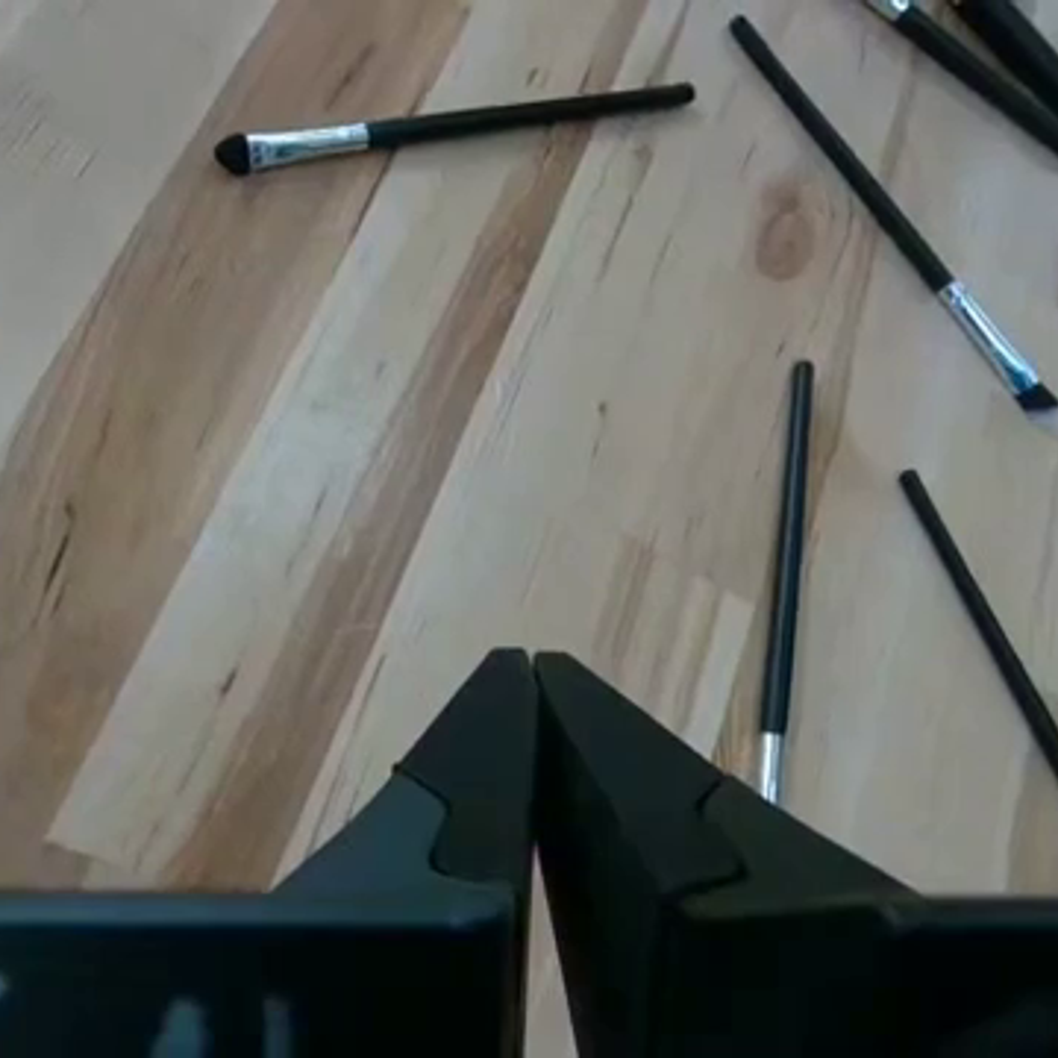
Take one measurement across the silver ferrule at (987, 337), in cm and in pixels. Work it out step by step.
True size ≈ 4.0 cm
Edge pixels: (946, 286), (1030, 389)
Size in pixels = √((1030 − 946)² + (389 − 286)²) = 133 px
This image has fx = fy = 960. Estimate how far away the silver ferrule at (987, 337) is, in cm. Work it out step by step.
Distance = focal length × true size ÷ size in pixels = 960 × 4.0 ÷ 133 = 28.9 cm
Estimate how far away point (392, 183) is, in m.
0.24
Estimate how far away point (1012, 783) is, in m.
0.26
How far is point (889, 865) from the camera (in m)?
0.24
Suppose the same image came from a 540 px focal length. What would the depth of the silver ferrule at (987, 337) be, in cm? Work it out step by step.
Distance = focal length × true size ÷ size in pixels = 540 × 4.0 ÷ 133 = 16.2 cm
